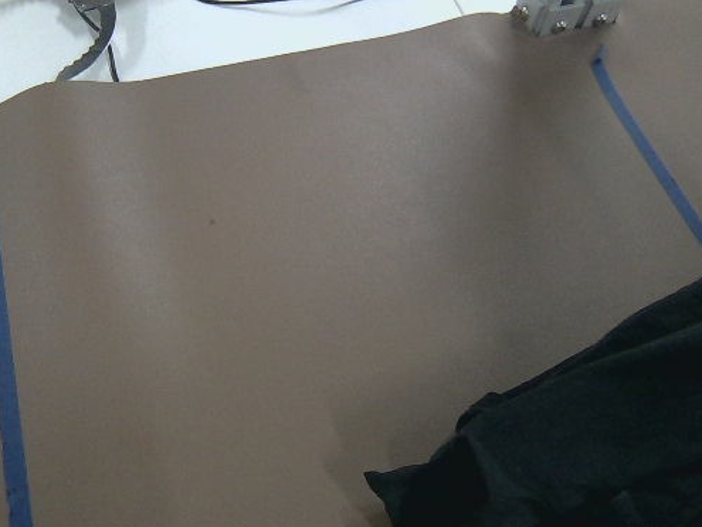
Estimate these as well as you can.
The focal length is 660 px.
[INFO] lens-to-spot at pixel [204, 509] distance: 30 cm
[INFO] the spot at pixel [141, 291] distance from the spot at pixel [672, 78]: 38 cm
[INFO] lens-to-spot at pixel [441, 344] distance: 35 cm
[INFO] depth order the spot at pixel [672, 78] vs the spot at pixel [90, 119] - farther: the spot at pixel [672, 78]
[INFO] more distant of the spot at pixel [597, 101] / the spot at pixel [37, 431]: the spot at pixel [597, 101]
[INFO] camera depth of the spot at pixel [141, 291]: 35 cm
